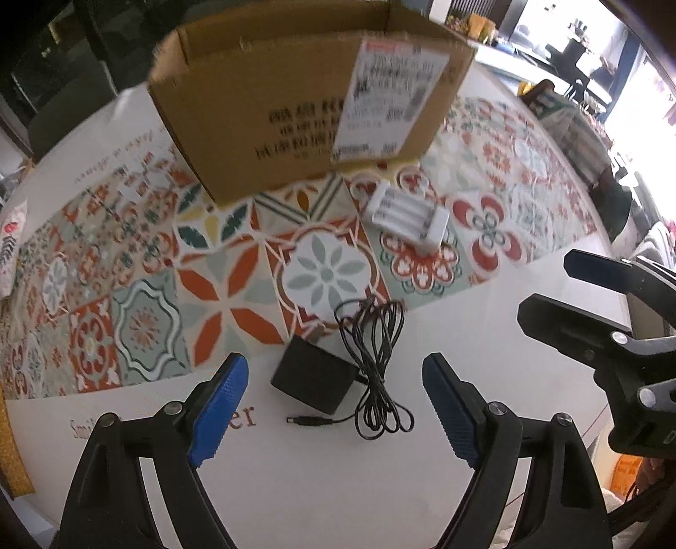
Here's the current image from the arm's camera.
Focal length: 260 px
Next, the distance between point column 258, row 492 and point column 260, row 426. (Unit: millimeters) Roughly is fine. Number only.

69

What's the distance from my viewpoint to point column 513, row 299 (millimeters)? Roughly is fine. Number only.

226

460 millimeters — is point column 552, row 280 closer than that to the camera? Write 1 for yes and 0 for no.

1

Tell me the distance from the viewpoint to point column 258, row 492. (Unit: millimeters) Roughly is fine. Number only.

169

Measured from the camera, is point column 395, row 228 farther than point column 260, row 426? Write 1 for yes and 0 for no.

1

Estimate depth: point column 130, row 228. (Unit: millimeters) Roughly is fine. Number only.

222

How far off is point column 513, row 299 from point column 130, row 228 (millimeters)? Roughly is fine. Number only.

427

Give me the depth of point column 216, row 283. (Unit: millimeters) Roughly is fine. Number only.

213

